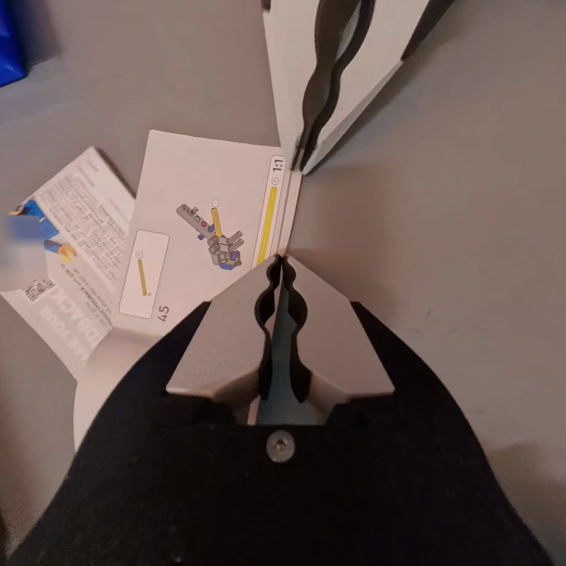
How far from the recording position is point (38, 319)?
156 millimetres

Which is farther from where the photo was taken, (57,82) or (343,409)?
(57,82)

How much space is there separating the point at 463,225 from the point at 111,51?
10.43 inches

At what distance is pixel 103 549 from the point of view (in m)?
0.038

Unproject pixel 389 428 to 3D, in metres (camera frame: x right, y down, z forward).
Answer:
(0.026, 0.035, 0.057)

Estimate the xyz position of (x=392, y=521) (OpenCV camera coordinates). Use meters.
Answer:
(0.019, 0.041, 0.041)

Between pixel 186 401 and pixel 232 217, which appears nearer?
pixel 186 401

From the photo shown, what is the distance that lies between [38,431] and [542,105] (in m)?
0.390

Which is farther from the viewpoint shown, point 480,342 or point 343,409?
point 480,342

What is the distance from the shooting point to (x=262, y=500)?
0.043 metres

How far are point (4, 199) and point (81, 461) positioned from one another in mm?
213

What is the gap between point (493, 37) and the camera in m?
0.152

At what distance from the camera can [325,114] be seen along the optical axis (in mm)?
123

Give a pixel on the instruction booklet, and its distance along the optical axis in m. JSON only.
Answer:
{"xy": [199, 171], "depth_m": 0.158}

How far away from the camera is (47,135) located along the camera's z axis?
166 millimetres

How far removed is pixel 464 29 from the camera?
153mm

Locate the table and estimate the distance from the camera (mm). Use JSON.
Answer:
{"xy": [429, 245], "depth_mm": 151}

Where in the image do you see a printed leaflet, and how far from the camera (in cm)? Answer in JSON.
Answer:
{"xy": [92, 196], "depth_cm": 15.5}

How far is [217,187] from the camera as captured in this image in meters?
0.156

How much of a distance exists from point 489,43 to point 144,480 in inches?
10.62
